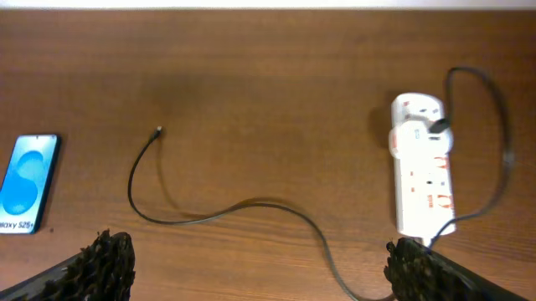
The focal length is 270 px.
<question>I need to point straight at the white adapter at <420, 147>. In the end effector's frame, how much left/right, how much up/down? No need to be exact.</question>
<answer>Right 20 centimeters, then down 7 centimeters</answer>
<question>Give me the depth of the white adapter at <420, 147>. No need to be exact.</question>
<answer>35 centimeters</answer>
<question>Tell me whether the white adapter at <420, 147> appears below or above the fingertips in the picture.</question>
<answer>Above</answer>
